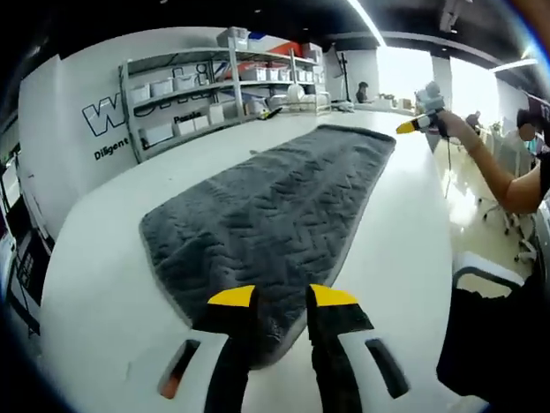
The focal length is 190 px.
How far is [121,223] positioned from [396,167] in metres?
0.60

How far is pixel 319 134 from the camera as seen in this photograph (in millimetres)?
592

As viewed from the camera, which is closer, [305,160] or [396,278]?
[396,278]

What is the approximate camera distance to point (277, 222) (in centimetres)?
22.3

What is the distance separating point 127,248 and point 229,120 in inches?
101.76

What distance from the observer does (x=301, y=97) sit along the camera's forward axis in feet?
3.98

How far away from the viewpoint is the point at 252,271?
167 millimetres

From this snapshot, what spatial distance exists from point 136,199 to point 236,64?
257.6 centimetres

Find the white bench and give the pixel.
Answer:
(101, 294)

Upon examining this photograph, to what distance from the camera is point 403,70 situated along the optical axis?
3501 millimetres

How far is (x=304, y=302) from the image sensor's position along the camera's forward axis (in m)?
0.13

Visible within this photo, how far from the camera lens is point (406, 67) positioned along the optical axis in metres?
3.38

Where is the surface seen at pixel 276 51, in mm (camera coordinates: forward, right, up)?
(3347, 8, 3711)

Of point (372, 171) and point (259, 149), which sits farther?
point (259, 149)

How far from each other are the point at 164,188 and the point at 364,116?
4.117 ft

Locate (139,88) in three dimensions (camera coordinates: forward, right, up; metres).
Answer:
(1.381, -1.553, 1.327)

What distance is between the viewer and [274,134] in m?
0.72

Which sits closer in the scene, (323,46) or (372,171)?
(372,171)
